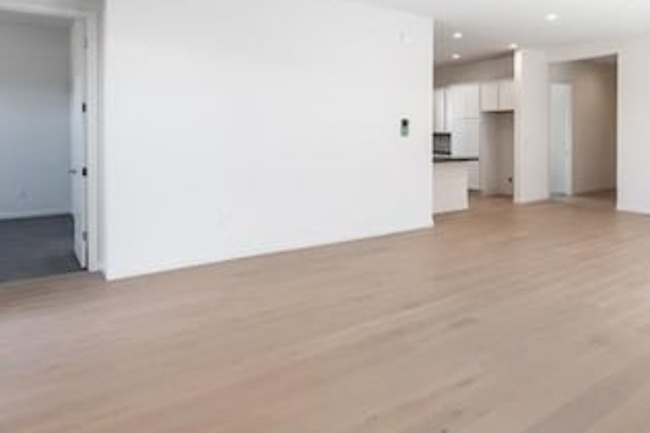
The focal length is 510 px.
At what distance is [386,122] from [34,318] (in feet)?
12.8

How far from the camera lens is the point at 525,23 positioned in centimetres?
648

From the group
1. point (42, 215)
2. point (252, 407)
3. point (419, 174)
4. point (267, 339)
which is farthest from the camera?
point (42, 215)

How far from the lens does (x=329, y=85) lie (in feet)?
18.5

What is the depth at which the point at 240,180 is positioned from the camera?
5.22 m

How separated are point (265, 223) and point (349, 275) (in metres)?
1.23

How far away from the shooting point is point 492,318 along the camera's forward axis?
3.44 m

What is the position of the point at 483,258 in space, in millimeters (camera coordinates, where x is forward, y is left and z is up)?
(4980, -1593, -401)

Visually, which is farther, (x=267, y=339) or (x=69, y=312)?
(x=69, y=312)

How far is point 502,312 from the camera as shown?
354 centimetres

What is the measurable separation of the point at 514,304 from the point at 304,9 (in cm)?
367

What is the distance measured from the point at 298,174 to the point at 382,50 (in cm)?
189

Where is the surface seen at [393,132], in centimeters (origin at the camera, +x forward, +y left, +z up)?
(625, -88, 106)

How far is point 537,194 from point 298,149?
5.14m

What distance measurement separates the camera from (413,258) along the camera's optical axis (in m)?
5.11

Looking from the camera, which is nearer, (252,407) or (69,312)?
(252,407)

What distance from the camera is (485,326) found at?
3311 mm

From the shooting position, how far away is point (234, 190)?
5.21 meters

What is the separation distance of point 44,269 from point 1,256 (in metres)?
0.91

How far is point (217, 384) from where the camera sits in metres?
2.85

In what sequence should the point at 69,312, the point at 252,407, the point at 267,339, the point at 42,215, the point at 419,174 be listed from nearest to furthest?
the point at 252,407 → the point at 267,339 → the point at 69,312 → the point at 419,174 → the point at 42,215

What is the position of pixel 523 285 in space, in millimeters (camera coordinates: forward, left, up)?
(4092, -1633, -551)

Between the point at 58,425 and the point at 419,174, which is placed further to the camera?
the point at 419,174
